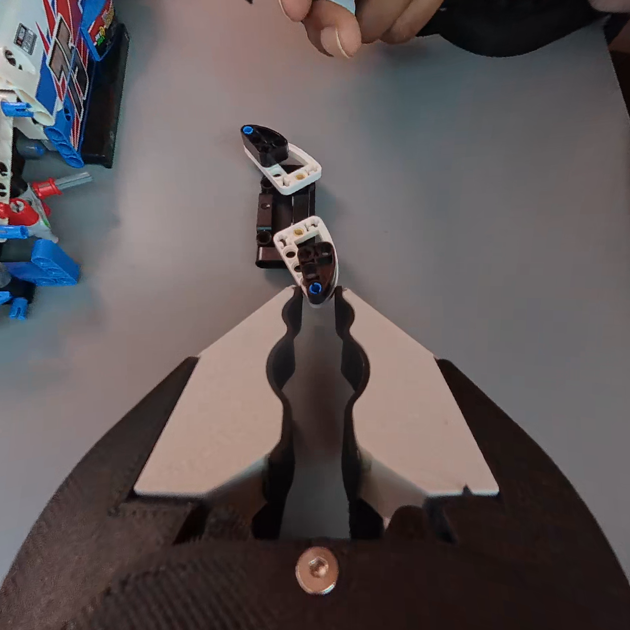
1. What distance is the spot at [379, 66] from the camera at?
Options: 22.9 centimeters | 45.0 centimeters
22.9 centimeters
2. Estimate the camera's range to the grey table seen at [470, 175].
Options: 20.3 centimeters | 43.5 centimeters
20.3 centimeters
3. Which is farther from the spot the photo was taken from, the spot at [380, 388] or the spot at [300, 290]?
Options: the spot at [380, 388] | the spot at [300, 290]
the spot at [300, 290]
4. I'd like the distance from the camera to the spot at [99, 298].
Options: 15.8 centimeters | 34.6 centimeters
15.8 centimeters
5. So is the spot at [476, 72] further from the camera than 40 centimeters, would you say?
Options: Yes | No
No
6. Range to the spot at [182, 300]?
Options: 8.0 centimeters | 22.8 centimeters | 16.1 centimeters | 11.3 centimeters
16.1 centimeters
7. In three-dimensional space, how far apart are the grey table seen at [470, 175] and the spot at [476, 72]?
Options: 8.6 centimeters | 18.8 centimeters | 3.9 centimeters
8.6 centimeters
